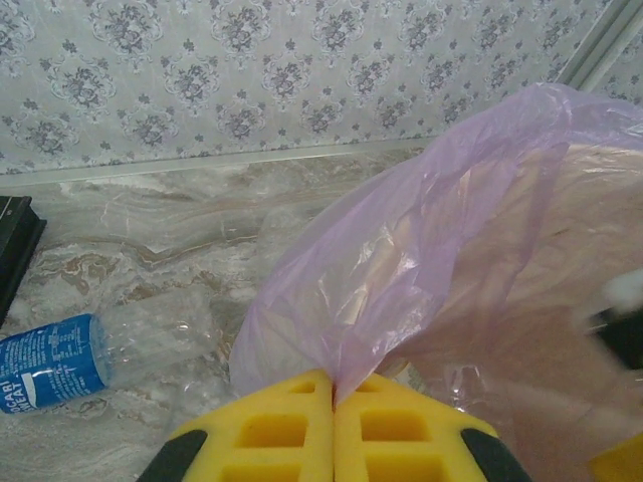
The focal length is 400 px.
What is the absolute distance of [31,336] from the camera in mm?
310

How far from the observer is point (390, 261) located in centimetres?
8.1

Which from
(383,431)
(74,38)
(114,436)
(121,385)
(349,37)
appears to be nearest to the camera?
(383,431)

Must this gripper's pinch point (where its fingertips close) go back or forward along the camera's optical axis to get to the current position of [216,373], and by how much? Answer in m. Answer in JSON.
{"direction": "forward", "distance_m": 0.283}

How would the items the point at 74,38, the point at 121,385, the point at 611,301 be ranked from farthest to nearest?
the point at 74,38 → the point at 121,385 → the point at 611,301

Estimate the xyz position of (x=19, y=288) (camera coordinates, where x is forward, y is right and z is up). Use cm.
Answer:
(39.0, -30.7, -4.7)

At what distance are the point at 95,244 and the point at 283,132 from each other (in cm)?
28.7

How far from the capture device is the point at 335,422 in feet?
0.216

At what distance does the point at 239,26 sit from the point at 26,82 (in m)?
0.231

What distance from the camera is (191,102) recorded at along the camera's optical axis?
0.488 metres

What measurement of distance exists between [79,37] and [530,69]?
622 millimetres

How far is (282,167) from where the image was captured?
55.0cm

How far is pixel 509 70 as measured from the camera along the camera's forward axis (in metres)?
0.610

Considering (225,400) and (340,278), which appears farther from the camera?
(225,400)

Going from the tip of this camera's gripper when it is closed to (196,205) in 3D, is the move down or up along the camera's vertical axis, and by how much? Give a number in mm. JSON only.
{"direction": "up", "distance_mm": 80}

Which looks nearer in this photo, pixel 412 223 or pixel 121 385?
pixel 412 223

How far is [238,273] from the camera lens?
0.441 meters

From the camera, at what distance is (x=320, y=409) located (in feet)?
0.229

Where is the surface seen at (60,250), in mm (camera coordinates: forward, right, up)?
(421, -287, -10)

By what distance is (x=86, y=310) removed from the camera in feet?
1.275

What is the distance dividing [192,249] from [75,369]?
17.6 cm

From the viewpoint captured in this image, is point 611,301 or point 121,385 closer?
point 611,301

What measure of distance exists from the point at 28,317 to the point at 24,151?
21.9cm

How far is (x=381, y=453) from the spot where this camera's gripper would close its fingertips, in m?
0.036

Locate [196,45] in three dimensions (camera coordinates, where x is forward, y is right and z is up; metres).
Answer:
(0.434, -0.144, 0.217)

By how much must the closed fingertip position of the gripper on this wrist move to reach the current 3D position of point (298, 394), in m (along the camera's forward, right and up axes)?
(-0.017, -0.007, 0.005)

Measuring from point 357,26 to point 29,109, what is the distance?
0.386 metres
